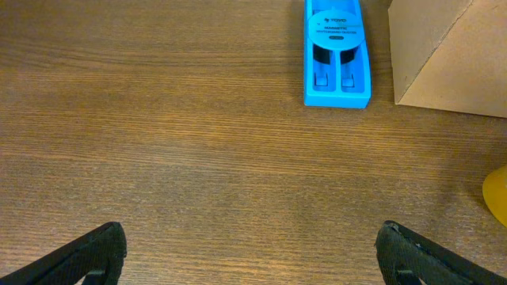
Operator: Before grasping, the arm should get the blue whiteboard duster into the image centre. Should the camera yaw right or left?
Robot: right
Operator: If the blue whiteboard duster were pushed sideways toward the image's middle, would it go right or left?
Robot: left
